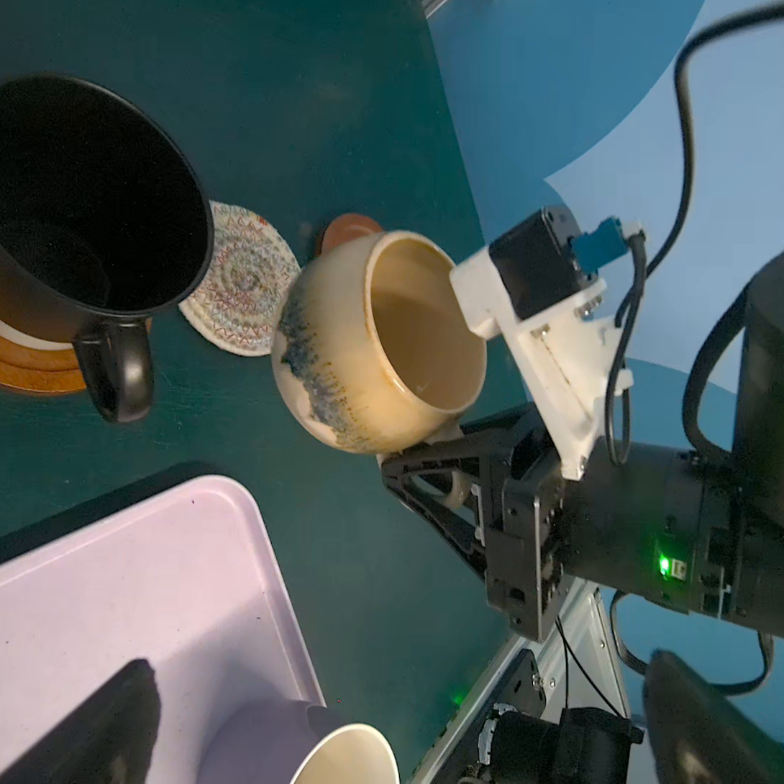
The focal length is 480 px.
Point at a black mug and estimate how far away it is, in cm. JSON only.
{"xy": [86, 216], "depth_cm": 25.4}
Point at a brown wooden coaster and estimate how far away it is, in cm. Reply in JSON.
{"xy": [33, 372], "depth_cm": 24.4}
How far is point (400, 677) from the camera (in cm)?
40.5
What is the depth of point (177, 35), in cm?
33.8
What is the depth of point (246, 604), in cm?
31.4
